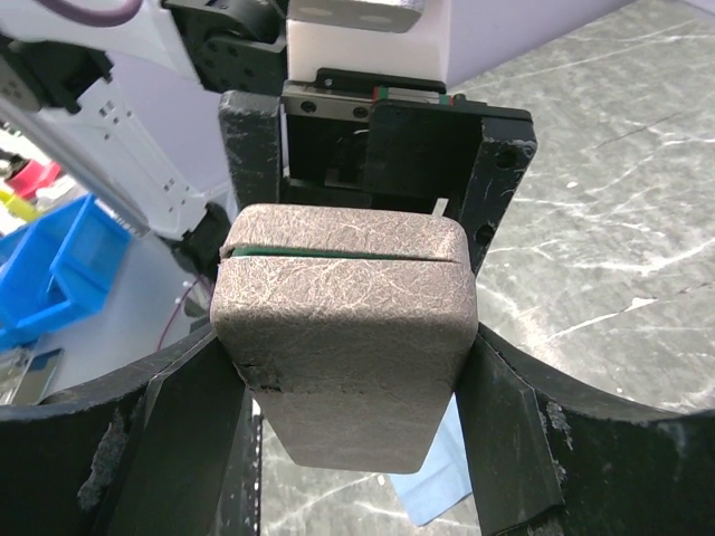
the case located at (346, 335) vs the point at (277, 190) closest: the case located at (346, 335)
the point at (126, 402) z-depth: 73 mm
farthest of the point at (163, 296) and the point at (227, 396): the point at (163, 296)
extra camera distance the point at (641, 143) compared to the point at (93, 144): 91 mm
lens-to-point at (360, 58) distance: 158 mm
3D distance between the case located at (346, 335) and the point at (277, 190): 85 mm
